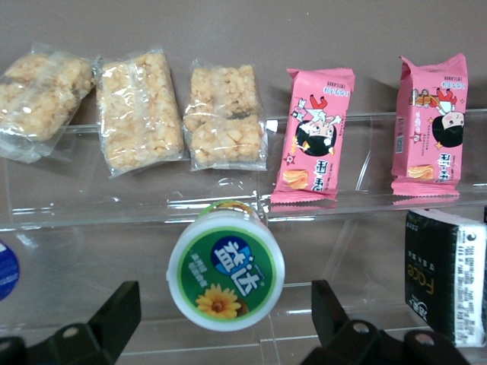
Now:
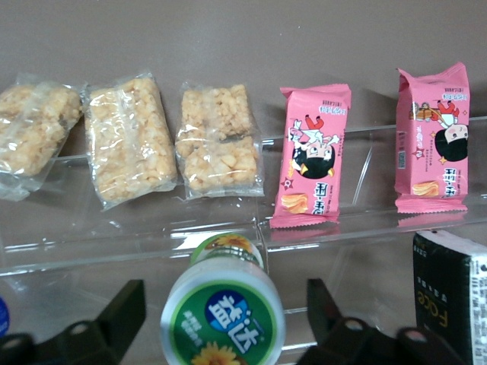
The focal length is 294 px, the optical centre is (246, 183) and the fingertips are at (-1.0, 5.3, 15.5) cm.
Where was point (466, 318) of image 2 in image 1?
[450, 284]
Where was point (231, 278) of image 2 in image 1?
[236, 226]
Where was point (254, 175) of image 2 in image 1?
[258, 150]
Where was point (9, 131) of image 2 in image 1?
[23, 96]
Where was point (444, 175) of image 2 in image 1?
[439, 160]
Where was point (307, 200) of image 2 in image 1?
[308, 176]
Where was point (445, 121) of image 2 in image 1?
[443, 108]
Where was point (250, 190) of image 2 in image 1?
[253, 165]
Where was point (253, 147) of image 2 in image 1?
[258, 124]
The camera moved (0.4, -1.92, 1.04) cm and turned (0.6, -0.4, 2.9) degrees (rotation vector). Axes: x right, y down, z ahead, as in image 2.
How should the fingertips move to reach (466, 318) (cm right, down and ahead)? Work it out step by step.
Match in image 1: (450, 284)
Lens distortion: small
With the camera's turn undone = (450, 284) rotated by (-0.6, 0.4, -2.9) degrees = (459, 277)
Disparity in y = 277 - 318 = -41 px
Pixels from centre = 277 - 183 = 94 px
Depth = (focal length * move down - pixels from centre * move ahead) / disparity = (294 * (-1.92) - 94 * 1.04) / (-41) = (-564.48 - 97.76) / (-41) = -662.24 / (-41) = 16.2 cm
Right of the camera = (x - centre x) * depth / focal length = (466 - 246) * 16.2 / 294 = 12.1 cm
Down from the camera = (y - centre y) * depth / focal length = (318 - 183) * 16.2 / 294 = 7.4 cm
From the fingertips = (right, down, depth) - fingertips = (12.1, 7.4, 16.2) - (-1.0, 5.3, 15.5) = (13.1, 2.1, 0.7) cm
Between the fingers? no
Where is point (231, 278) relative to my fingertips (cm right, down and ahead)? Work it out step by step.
Match in image 1: (236, 226)
Lens distortion: small
With the camera's turn undone = (236, 226) rotated by (-0.6, 0.4, -2.9) degrees = (240, 230)
Disparity in y = 230 - 278 = -48 px
Pixels from centre = 230 - 183 = 47 px
Depth = (focal length * move down - pixels from centre * move ahead) / disparity = (294 * (-1.92) - 47 * 1.04) / (-48) = (-564.48 - 48.88) / (-48) = -613.36 / (-48) = 12.8 cm
Right of the camera = (x - centre x) * depth / focal length = (231 - 246) * 12.8 / 294 = -0.7 cm
Down from the camera = (y - centre y) * depth / focal length = (278 - 183) * 12.8 / 294 = 4.1 cm
From the fingertips = (right, down, depth) - fingertips = (-0.7, 4.1, 12.8) - (-1.0, 5.3, 15.5) = (0.3, -1.2, -2.7) cm
Between the fingers? maybe
